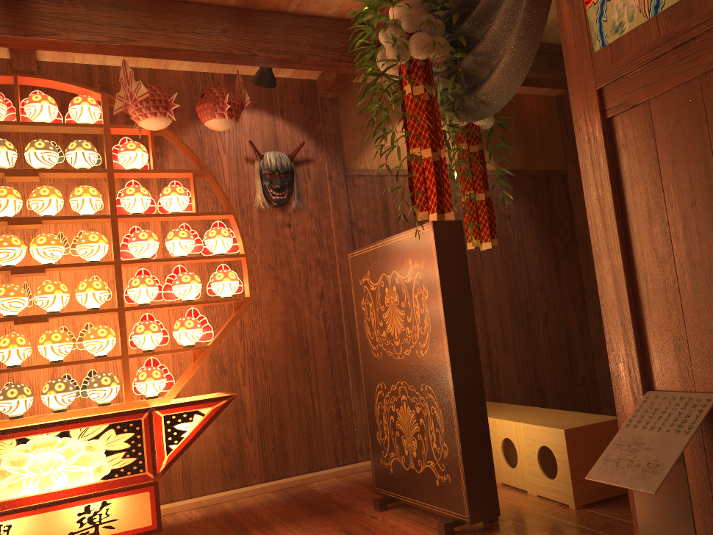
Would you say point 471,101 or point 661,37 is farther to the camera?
point 471,101

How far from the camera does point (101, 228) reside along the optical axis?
3716 mm

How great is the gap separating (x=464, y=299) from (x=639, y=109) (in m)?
1.04

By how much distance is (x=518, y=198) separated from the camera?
484cm

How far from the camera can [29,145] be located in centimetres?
307

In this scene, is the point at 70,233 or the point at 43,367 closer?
the point at 43,367

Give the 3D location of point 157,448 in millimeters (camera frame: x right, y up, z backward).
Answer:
(-880, -805, -2960)

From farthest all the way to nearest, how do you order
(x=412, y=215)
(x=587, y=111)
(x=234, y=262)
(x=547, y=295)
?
(x=547, y=295) > (x=412, y=215) > (x=234, y=262) > (x=587, y=111)

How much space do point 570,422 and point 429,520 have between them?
0.76 metres

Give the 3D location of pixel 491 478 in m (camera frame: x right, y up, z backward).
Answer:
(0.54, -0.84, -2.56)

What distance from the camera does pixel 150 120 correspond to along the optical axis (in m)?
3.02

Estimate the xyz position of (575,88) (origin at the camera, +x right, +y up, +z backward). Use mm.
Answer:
(718, 586, -2082)

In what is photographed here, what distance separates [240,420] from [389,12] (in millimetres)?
2395

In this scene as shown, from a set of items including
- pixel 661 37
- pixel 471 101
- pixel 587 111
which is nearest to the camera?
pixel 661 37

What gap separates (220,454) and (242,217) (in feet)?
4.59

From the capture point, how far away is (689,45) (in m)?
1.69

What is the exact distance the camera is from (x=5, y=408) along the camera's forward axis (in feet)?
9.46

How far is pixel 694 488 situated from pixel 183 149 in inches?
107

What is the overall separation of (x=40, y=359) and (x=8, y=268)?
0.75m

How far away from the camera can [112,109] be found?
3828 mm

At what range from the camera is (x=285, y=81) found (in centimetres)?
425

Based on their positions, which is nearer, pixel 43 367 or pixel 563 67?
pixel 43 367

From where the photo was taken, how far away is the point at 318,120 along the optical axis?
430 cm
